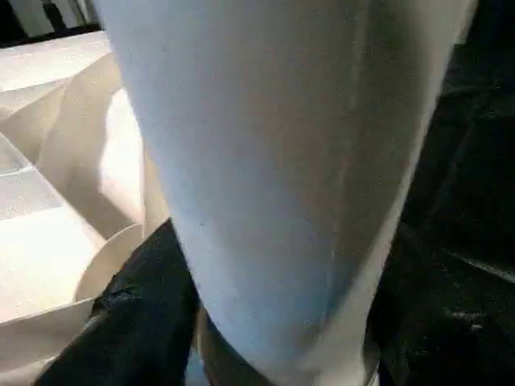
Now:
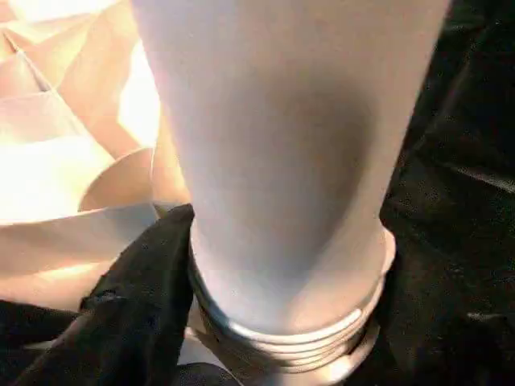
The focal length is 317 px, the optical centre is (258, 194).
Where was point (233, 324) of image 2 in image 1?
out of view
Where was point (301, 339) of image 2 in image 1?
out of view
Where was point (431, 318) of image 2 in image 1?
on the gripper
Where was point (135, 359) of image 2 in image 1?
on the gripper
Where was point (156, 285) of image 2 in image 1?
on the gripper
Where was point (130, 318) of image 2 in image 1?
on the gripper
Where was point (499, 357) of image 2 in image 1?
on the gripper
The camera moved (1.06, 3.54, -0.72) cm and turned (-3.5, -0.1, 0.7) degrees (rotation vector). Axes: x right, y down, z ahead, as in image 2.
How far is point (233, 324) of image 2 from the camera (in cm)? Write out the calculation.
Same point in image 1: out of view, so can't triangulate
Depth ≈ 7.5 cm
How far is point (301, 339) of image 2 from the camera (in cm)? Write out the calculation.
Same point in image 1: out of view, so can't triangulate
Depth ≈ 7.2 cm
